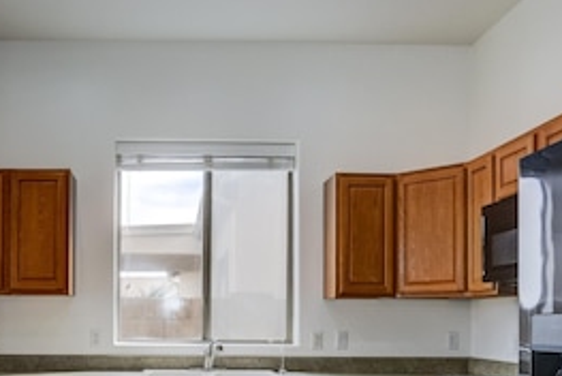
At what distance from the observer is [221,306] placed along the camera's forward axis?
4.03 metres

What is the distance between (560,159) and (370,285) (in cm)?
194

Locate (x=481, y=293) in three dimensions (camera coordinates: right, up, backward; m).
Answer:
(1.08, -0.61, -3.45)

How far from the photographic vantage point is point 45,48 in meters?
4.03

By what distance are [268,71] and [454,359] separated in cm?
231

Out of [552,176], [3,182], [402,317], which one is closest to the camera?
[552,176]

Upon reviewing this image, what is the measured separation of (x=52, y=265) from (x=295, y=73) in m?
2.10

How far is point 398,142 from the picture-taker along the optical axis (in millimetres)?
4324

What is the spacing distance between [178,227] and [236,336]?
861 millimetres

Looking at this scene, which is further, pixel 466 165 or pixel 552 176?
pixel 466 165

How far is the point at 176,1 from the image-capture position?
12.0 ft

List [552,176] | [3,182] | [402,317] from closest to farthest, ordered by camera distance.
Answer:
[552,176]
[3,182]
[402,317]

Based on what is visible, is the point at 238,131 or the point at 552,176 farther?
the point at 238,131

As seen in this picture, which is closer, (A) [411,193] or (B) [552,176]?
(B) [552,176]

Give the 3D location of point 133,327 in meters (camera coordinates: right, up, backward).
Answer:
(-1.02, -0.96, -3.86)

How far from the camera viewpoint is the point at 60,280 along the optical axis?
11.2 ft

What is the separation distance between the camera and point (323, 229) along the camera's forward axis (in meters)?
4.12

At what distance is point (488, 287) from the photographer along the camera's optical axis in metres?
3.34

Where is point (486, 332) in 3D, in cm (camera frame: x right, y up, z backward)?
(127, -94, -393)

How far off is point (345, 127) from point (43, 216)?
6.90 ft

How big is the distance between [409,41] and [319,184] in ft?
3.68

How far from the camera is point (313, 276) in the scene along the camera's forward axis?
4.04m

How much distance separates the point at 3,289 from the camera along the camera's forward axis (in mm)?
3359
